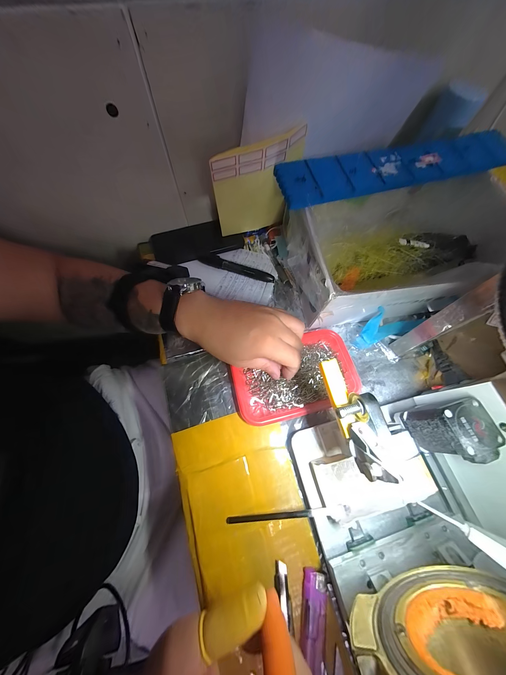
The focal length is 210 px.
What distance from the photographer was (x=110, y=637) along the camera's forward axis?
20.5 cm

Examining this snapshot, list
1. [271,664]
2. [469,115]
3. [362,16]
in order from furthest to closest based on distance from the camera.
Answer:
[469,115] → [362,16] → [271,664]

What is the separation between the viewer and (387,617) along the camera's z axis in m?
0.130

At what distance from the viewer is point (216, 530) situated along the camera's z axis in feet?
0.771

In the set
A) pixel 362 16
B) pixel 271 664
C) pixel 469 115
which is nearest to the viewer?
pixel 271 664

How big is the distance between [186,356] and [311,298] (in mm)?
199

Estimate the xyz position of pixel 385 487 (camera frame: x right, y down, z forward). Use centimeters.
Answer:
(14.1, 16.0, 22.8)

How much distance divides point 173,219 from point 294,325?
38.4 centimetres

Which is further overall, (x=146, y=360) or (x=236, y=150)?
(x=146, y=360)

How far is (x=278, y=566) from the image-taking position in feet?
0.732

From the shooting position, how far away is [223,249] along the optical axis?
0.391 metres

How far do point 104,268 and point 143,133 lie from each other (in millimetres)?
190

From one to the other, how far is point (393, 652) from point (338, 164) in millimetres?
432

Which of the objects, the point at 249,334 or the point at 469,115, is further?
the point at 469,115

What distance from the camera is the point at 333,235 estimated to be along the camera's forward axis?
1.403 feet

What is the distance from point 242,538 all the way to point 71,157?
0.540m

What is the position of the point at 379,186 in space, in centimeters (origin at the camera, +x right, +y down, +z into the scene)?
(16.8, -20.0, 28.5)

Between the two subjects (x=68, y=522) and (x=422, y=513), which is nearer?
(x=422, y=513)

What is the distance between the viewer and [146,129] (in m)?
0.282

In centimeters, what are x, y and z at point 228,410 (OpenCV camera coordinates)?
(-3.3, 9.8, 28.7)

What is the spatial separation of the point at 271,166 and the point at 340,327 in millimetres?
249

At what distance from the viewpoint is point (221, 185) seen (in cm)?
28.8

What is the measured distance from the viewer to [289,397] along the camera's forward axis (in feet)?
0.943
